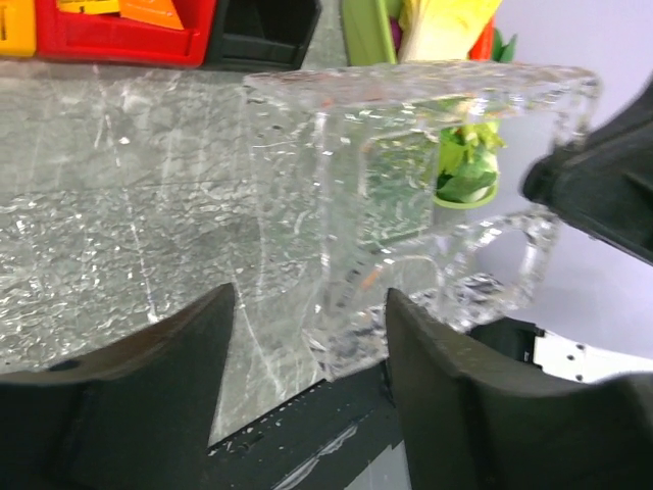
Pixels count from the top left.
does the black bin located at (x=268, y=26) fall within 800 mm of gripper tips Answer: yes
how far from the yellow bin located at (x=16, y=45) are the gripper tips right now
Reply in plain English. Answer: The gap between the jaw tips and the yellow bin located at (x=16, y=45) is about 244 mm.
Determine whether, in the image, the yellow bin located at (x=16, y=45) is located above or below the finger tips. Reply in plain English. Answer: The yellow bin located at (x=16, y=45) appears above the finger tips in the image.
